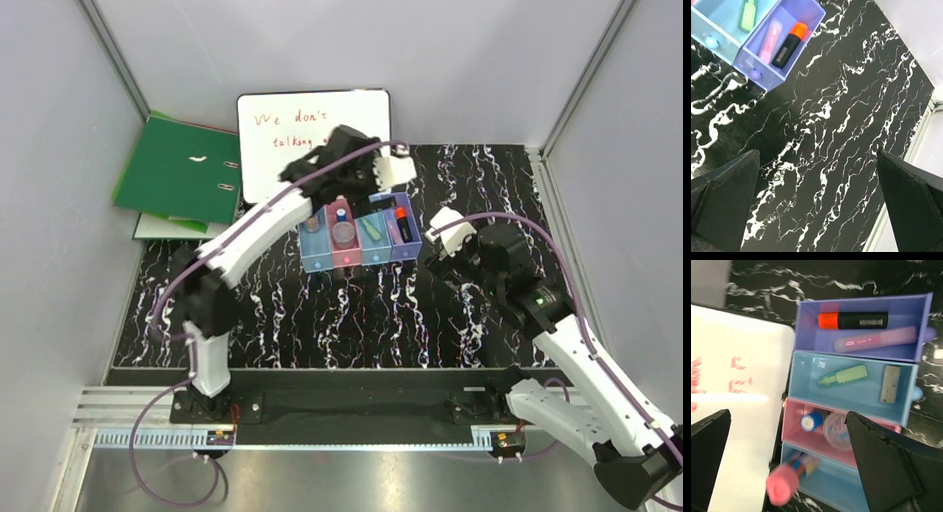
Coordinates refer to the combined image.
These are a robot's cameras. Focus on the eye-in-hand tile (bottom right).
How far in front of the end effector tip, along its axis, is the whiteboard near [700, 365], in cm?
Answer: About 18.0 cm along the axis.
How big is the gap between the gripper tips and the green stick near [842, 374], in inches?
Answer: Close to 8.2 in.
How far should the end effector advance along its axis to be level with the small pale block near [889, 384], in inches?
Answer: 4.7 in in the pointing direction.
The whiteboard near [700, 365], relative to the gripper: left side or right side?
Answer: For the whiteboard near [700, 365], it's left.
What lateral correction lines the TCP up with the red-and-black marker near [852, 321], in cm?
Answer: Best guess: 9.5 cm right.
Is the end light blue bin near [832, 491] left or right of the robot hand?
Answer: Right for the end light blue bin near [832, 491].
